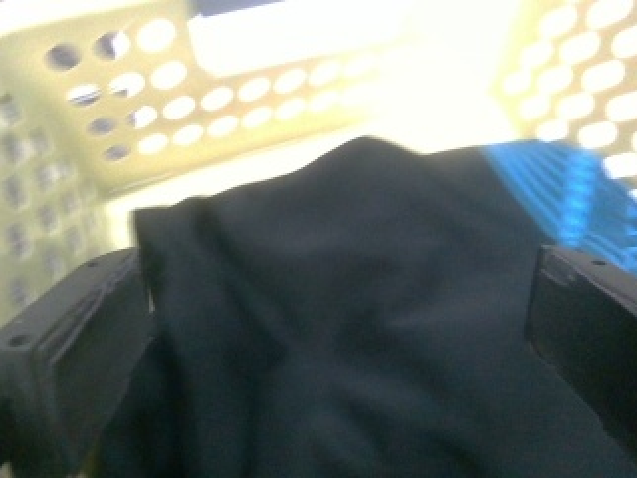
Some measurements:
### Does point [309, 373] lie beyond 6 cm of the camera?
yes

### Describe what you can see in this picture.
I see dark, crumpled fabric with some bright blue material at the right, inside a pale basket with holes in its sides, and my two dark gripper fingers at the left and right edges.

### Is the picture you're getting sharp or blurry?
It is blurry, with soft edges throughout.

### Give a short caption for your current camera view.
Gripper fingers over dark fabric in a pale, perforated basket.

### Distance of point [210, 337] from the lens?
12.8 cm or so.

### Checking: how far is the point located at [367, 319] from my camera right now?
14.0 cm from the camera.

